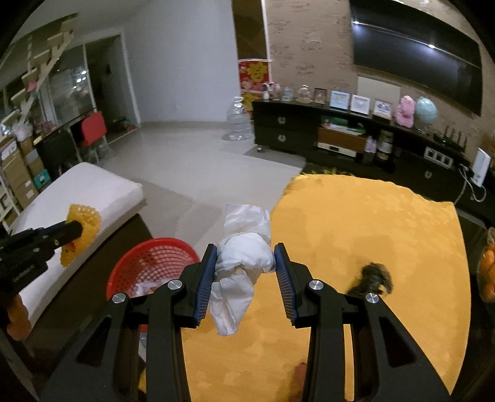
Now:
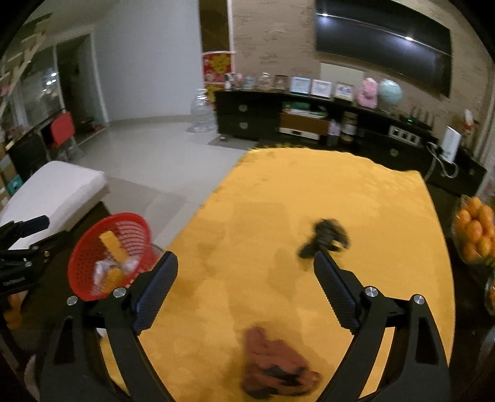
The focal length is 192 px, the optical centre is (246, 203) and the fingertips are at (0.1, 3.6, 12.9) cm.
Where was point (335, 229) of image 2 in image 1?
[382, 275]
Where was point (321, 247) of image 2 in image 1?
[368, 291]
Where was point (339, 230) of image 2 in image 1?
[385, 275]
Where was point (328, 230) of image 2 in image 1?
[377, 276]
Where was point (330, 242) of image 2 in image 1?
[377, 287]
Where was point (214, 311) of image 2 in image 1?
[266, 347]
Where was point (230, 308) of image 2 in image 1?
[281, 345]
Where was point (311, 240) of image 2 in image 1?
[359, 282]
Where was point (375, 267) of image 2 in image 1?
[410, 309]
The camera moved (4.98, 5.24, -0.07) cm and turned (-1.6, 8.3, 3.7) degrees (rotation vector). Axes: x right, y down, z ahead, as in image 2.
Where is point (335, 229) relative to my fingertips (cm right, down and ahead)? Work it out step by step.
Match in image 1: (382, 275)
Lens distortion: too large to triangulate
Estimated depth ≈ 25.5 cm
Right of the camera ≈ 13.0 cm
Down from the camera ≈ 3.9 cm
From the fingertips = (right, down, depth) − fingertips = (13.0, 3.9, 25.5) − (0.1, 3.6, 12.9) = (12.9, 0.3, 12.6) cm
Between the fingers? no
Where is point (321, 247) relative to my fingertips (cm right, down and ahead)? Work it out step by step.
Match in image 1: (368, 291)
Lens distortion: too large to triangulate
Estimated depth ≈ 25.3 cm
Right of the camera ≈ 10.7 cm
Down from the camera ≈ 6.3 cm
From the fingertips = (right, down, depth) − fingertips = (10.7, 6.3, 25.3) − (0.1, 3.6, 12.9) = (10.6, 2.7, 12.4) cm
Between the fingers? no
